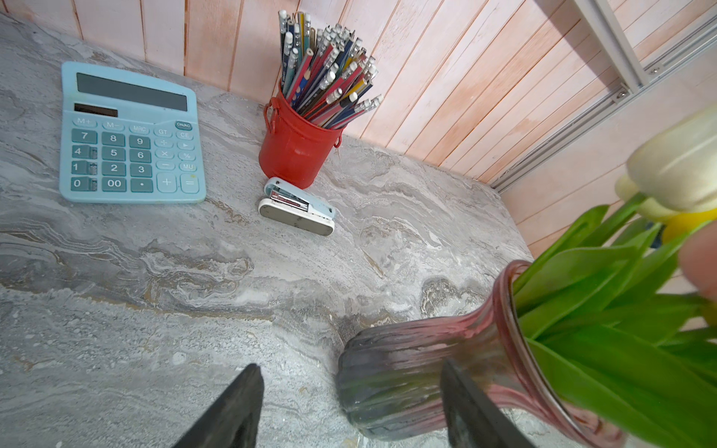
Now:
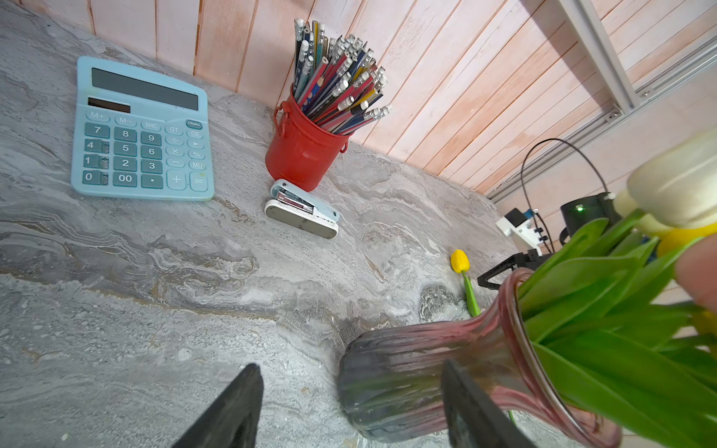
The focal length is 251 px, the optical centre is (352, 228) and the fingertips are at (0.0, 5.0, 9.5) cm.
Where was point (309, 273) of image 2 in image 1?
[305, 272]
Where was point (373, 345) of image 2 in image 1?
[373, 343]
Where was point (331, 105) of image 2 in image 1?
[320, 98]
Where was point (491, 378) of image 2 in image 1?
[487, 376]
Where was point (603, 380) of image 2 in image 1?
[601, 378]
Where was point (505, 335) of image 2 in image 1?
[499, 331]
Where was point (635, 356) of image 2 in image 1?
[635, 352]
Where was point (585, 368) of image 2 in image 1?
[583, 366]
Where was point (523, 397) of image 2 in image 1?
[520, 396]
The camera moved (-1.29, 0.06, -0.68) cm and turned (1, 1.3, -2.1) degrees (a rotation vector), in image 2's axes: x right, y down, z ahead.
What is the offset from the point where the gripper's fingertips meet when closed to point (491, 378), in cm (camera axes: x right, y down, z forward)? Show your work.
In image 1: (487, 376)
Lens distortion: small
Without the rotation = (487, 376) rotated by (-1, -1.3, 2.1) degrees = (476, 385)
Parallax in x = 476 - 491 = -15 px
Pixels from centre = 476 - 352 = 124 px
Depth = (focal length * move right - pixels from centre * move ahead) / parallax = (251 * (-1.29) - 124 * (-0.68)) / (-15) = (-323.79 - (-84.32)) / (-15) = -239.47 / (-15) = 16.0 cm
Right of the camera ~ 8.9 cm
Down from the camera ~ 8.9 cm
From the fingertips = (right, down, depth) - fingertips = (8.9, 8.9, 16.0) - (0.0, 5.0, 9.5) = (8.9, 3.9, 6.5) cm
Between the fingers? no
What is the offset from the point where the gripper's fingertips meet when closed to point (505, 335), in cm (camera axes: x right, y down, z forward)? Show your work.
In image 1: (499, 331)
Lens distortion: small
Without the rotation = (499, 331) rotated by (-1, -1.3, 2.1) degrees = (489, 340)
Parallax in x = 489 - 505 = -16 px
Pixels from centre = 489 - 352 = 137 px
Depth = (focal length * move right - pixels from centre * move ahead) / parallax = (251 * (-1.29) - 137 * (-0.68)) / (-16) = (-323.79 - (-93.16)) / (-16) = -230.63 / (-16) = 14.4 cm
Right of the camera ~ 8.8 cm
Down from the camera ~ 5.7 cm
From the fingertips = (right, down, depth) - fingertips = (8.8, 5.7, 14.4) - (0.0, 5.0, 9.5) = (8.8, 0.7, 4.9) cm
Between the fingers? no
